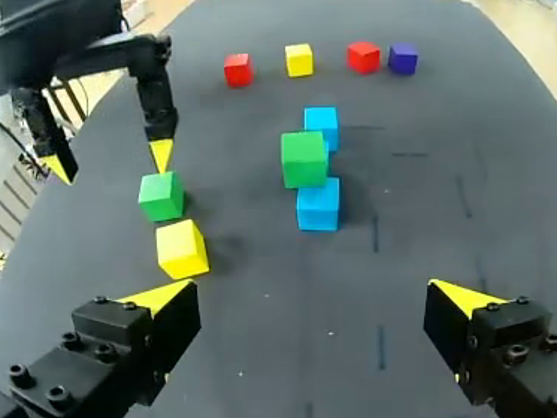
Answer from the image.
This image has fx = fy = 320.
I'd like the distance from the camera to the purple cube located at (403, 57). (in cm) 33.7 cm
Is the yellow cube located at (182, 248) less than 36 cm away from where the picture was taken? Yes
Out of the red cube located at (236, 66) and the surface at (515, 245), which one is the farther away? The red cube located at (236, 66)
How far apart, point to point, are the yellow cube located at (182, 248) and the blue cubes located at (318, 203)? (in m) 0.102 m
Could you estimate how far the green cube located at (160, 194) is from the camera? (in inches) 9.7 in
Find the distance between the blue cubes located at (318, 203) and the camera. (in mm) 224 mm
